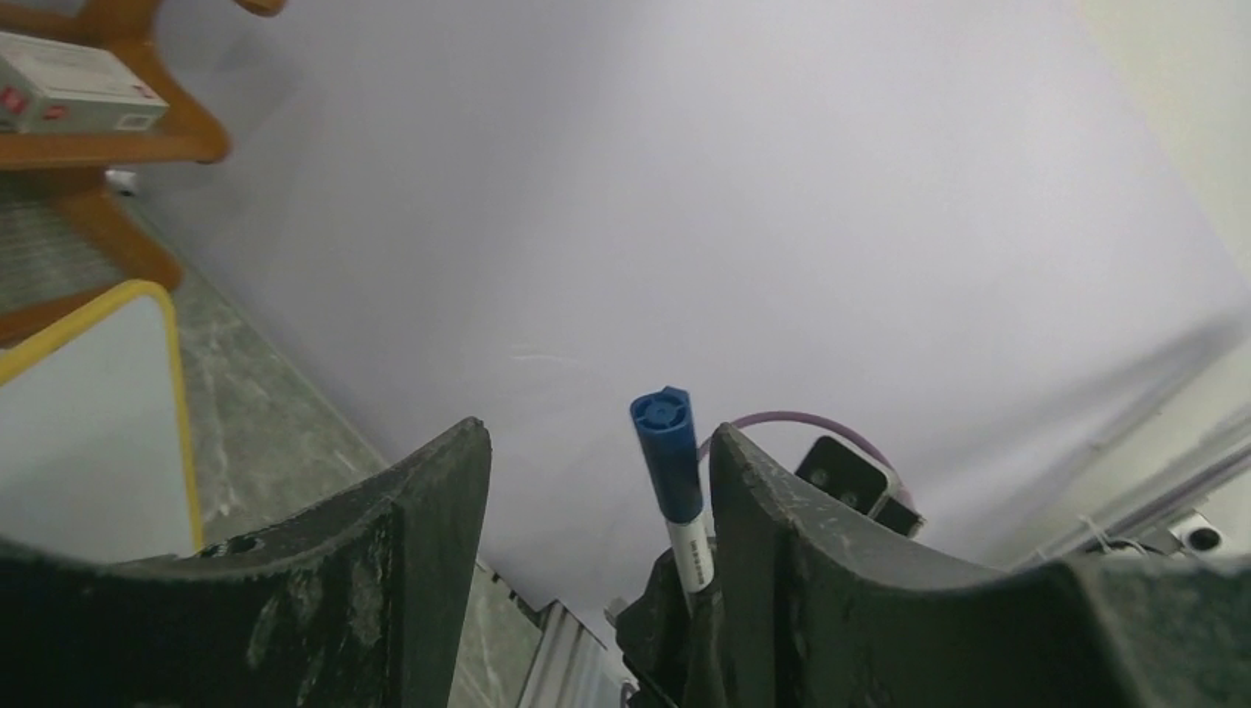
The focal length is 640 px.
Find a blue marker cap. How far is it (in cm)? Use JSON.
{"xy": [663, 416], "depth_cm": 12.7}
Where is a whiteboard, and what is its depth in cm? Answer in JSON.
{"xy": [98, 480], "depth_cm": 24.7}
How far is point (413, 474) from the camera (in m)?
0.106
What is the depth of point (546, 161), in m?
0.679
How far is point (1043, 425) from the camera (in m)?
0.733
